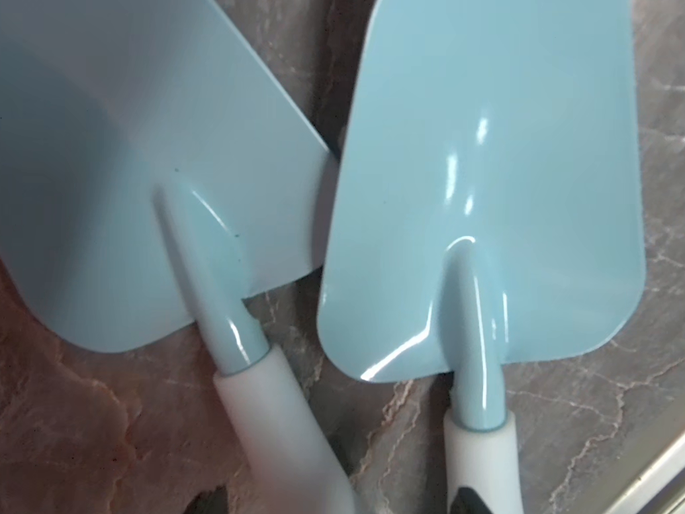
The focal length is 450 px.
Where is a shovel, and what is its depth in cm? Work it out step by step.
Pixel: (143, 167)
Edge pixels: (45, 324), (308, 124)
Size in the image = √((308 - 45)² + (324 - 124)²) = 330 px
Real size ≈ 7.8 cm
Depth = focal length × real size / size in the image = 450 × 7.8 / 330 = 10.6 cm
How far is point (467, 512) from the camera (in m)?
0.084
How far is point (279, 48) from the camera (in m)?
0.092
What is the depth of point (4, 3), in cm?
8.6
